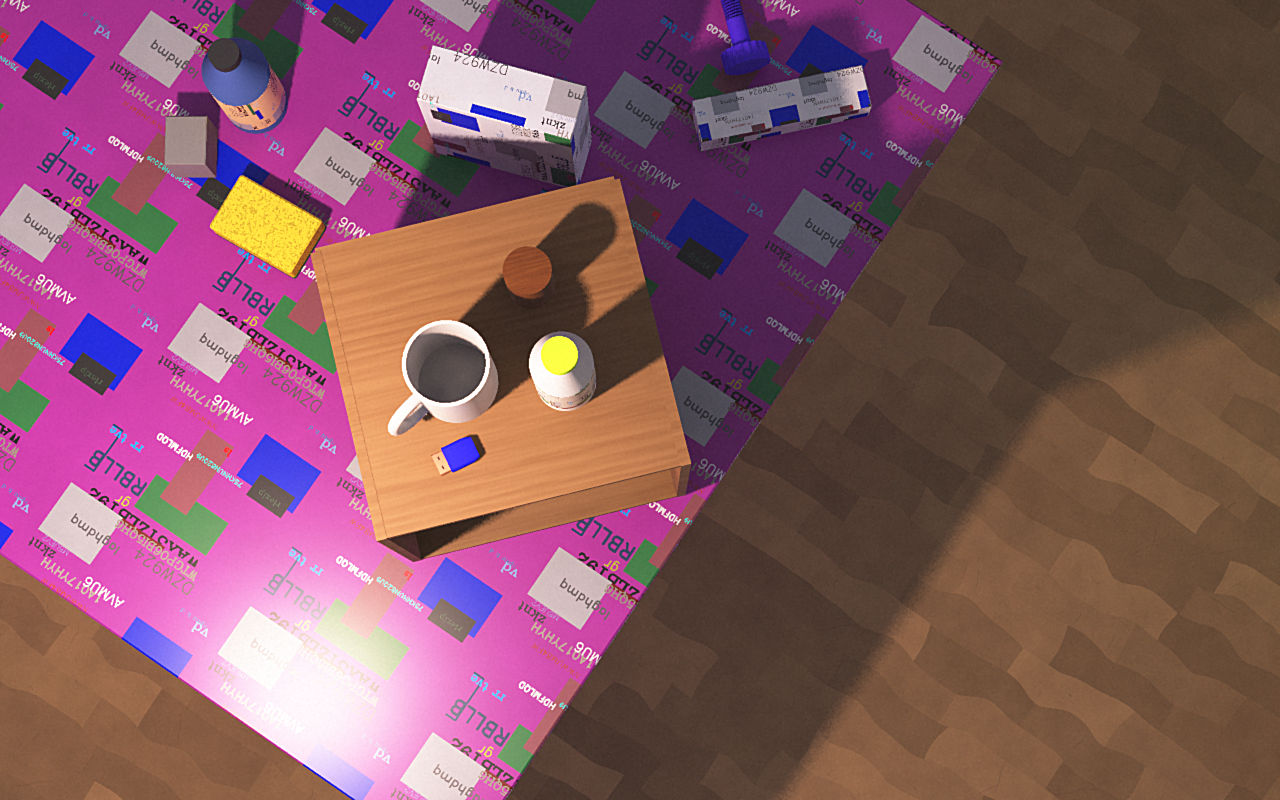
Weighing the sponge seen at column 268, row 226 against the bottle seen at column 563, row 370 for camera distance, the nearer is the bottle.
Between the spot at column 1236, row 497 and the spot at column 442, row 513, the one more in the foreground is the spot at column 442, row 513.
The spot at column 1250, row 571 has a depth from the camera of 9 feet.
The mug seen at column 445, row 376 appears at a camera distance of 6 feet.
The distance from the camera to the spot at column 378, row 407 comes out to 6 feet.
